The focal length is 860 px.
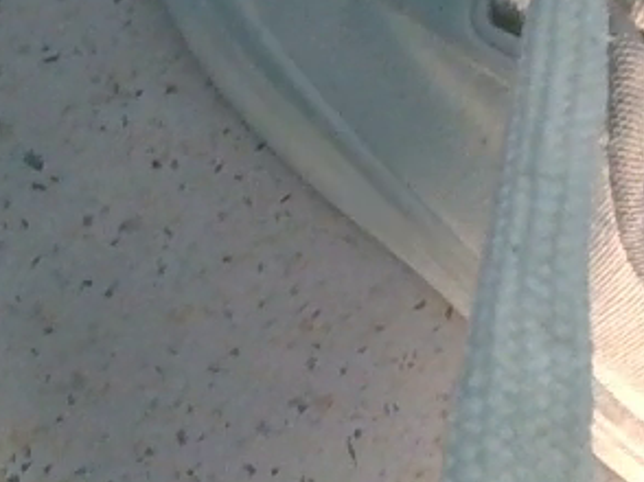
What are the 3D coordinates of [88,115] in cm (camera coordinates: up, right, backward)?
(3.1, -5.8, -22.9)

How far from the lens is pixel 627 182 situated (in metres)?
0.139

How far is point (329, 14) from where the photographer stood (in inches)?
7.22

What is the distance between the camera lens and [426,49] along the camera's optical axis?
0.557 ft

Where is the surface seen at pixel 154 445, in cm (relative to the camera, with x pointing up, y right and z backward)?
(-5.0, -4.0, -21.5)

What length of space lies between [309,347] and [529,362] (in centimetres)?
14.6

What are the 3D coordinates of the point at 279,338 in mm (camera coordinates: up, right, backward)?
(-25, -10, -219)

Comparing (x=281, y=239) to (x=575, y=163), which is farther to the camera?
(x=281, y=239)

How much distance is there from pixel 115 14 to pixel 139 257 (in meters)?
0.064

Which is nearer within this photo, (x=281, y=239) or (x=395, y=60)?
(x=395, y=60)

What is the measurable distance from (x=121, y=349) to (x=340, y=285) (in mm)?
56

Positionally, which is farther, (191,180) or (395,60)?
(191,180)

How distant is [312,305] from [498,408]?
0.480 feet

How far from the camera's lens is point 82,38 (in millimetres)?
232

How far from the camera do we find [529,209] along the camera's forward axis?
7.9cm

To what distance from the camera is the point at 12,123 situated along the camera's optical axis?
0.229m

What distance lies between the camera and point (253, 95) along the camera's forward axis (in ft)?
0.683

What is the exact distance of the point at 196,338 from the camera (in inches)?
8.63

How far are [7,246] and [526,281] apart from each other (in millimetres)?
175

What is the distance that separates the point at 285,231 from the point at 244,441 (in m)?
0.054

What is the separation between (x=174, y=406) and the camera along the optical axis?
21.6cm

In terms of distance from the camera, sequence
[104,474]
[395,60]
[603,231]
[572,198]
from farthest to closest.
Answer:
1. [104,474]
2. [395,60]
3. [603,231]
4. [572,198]

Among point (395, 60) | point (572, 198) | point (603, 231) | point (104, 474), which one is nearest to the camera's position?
point (572, 198)
